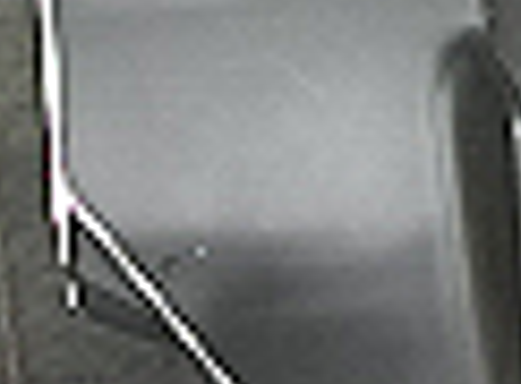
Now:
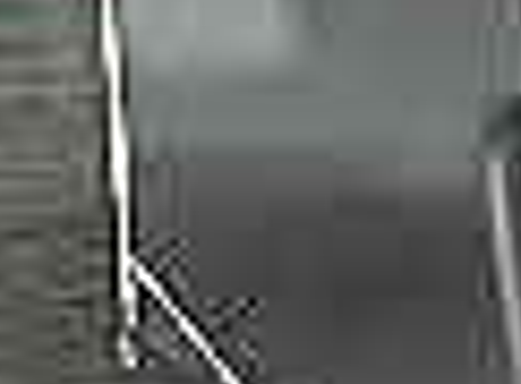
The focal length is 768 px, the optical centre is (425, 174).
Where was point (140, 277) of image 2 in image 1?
[81, 218]
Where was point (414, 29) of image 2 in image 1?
out of view
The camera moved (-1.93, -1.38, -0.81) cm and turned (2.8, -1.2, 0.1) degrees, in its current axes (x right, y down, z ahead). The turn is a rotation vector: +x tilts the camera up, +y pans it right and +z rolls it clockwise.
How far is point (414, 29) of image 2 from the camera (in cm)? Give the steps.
Same point in image 1: out of view, so can't triangulate
Depth ≈ 42.1 cm
